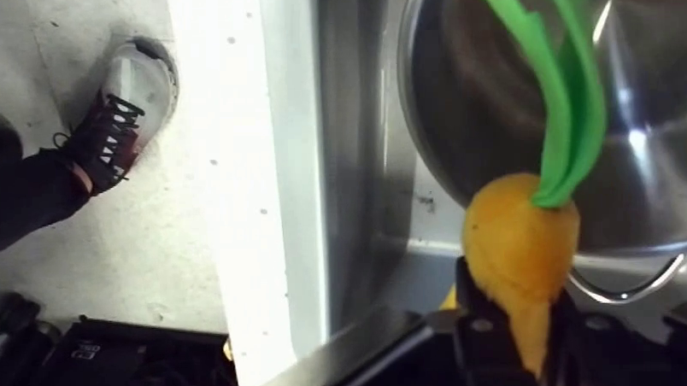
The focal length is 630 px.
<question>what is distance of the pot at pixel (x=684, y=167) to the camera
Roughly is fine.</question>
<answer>20 centimetres.</answer>
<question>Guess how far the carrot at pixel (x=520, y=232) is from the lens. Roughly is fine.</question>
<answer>14 centimetres.</answer>
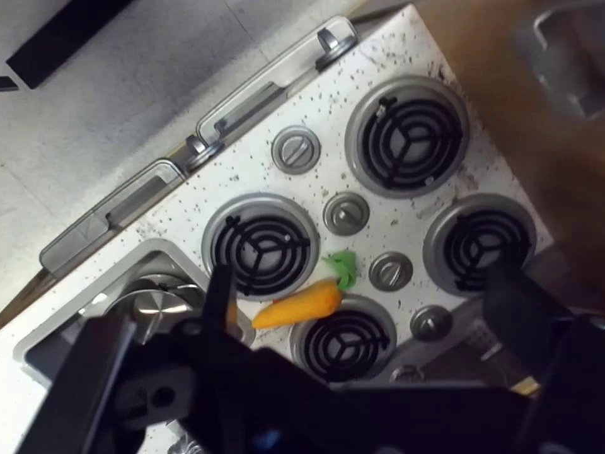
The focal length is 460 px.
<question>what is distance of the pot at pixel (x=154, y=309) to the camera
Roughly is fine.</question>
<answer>61 centimetres.</answer>
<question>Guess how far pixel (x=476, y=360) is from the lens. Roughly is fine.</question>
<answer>57 centimetres.</answer>
